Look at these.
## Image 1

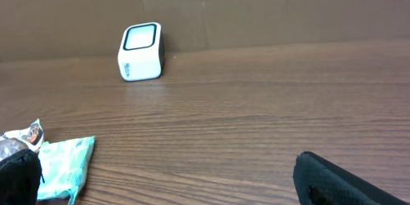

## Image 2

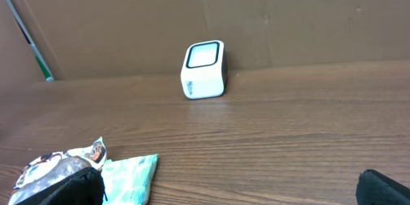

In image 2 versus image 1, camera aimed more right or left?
Left
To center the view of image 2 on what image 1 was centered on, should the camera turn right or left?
Right
